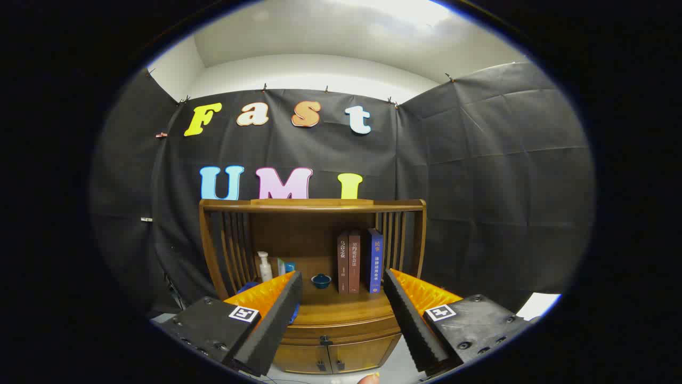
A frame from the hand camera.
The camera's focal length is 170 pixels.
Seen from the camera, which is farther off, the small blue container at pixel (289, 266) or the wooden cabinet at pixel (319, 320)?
The small blue container.
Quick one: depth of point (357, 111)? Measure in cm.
116.9 centimetres.
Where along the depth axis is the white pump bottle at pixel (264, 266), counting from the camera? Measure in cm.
52.8 centimetres.
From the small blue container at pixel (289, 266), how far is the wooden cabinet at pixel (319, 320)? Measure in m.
0.242 metres.
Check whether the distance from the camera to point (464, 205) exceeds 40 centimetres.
Yes.
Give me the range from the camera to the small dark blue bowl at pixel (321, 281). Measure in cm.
58.4 centimetres.
